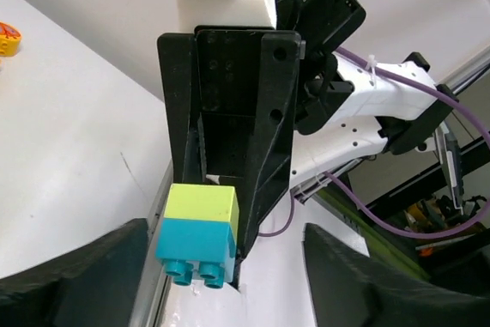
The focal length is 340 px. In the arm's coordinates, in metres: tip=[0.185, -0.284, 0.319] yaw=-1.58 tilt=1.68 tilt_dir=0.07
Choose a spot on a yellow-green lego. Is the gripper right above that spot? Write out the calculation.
Yellow-green lego: pixel (194, 202)
Going straight down, the gripper lands at: (218, 233)
Error right in the image ~ -0.011 m
Error up in the image ~ 0.017 m
Image right, in the arm's axes = (cos(yaw), sin(yaw)) = (cos(-1.58), sin(-1.58)) = (-0.009, -1.000)
Image up, in the arm's axes = (-sin(yaw), cos(yaw)) = (1.000, -0.009)
Move = error right * image right + error up * image up = -0.011 * (-0.009, -1.000) + 0.017 * (1.000, -0.009) = (0.017, 0.011) m
Target = tip + move = (0.185, -0.284) + (0.017, 0.011) = (0.202, -0.273) m
Distance to move = sqrt(0.017**2 + 0.011**2) = 0.02025 m
Lined up (within 0.02 m)? 0.02025 >= 0.02, so no
